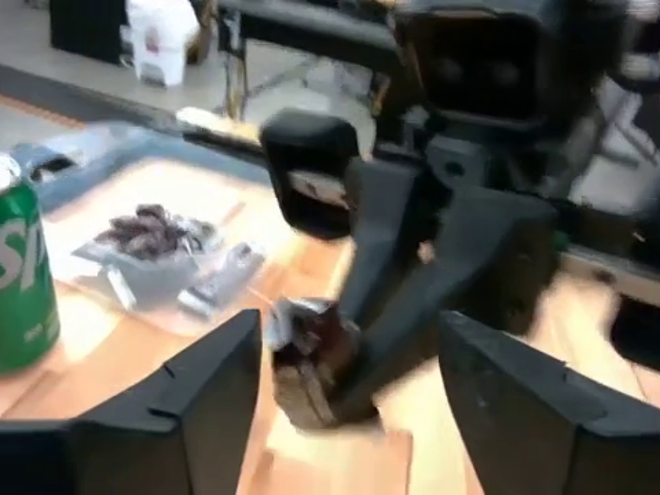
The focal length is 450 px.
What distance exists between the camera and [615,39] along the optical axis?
13.8 centimetres

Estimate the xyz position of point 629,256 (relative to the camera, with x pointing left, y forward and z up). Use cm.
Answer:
(-9.0, 13.7, -0.3)

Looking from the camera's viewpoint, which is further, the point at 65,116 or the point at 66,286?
the point at 65,116

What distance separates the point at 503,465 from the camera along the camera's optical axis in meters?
0.078

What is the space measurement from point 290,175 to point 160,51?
147.29 inches

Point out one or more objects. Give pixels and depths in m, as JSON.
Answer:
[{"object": "bar", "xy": [310, 334], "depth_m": 0.108}]

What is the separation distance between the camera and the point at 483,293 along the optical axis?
0.138 meters

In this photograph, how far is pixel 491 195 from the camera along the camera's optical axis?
13.5 centimetres

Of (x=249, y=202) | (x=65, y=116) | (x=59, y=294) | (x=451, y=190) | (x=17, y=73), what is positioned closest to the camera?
(x=451, y=190)

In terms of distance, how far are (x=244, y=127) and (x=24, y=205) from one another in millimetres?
454

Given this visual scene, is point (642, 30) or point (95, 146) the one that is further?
point (95, 146)

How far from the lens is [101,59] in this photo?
140.14 inches

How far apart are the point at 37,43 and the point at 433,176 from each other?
455.5 centimetres

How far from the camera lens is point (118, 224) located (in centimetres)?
38.3

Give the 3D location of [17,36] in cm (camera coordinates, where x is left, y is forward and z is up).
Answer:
(265.7, 364.7, 179.3)

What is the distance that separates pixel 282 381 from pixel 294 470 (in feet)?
0.551

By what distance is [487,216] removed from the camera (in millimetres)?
134

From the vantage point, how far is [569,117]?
0.506ft
